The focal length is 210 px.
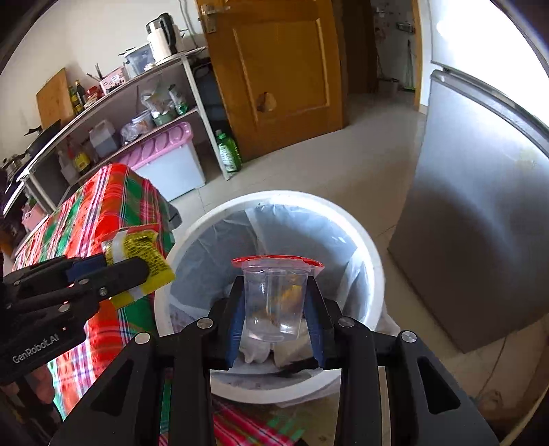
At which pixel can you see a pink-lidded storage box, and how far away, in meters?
(164, 154), 0.900 meters

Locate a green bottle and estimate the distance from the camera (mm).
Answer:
[228,151], 1066 mm

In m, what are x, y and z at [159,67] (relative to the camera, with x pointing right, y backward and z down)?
(-0.484, -0.596, -0.696)

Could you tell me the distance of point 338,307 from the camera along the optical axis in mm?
90

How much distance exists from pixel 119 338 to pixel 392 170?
1.256m

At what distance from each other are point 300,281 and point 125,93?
4.891 feet

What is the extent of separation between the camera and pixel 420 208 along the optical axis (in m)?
0.441

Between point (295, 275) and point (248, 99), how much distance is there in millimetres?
1150

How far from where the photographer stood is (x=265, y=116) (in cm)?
107.8

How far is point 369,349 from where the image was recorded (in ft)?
0.198

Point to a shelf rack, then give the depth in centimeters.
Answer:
[113,102], 84.5 centimeters

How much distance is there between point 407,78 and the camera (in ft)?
6.771

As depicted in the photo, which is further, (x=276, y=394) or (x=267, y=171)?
(x=267, y=171)

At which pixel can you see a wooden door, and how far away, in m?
(284, 75), 0.945 m

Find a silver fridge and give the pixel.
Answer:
(480, 205)

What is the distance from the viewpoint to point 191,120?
1128mm

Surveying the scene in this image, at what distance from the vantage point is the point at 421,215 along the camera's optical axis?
0.445 m

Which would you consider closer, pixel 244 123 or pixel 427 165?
pixel 427 165

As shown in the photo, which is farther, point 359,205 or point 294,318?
point 359,205

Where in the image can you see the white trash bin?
(372, 247)

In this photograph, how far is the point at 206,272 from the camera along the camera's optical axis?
0.288 metres

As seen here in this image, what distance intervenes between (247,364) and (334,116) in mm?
1460

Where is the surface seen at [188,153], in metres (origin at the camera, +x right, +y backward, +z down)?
(-0.425, -0.955, -0.391)
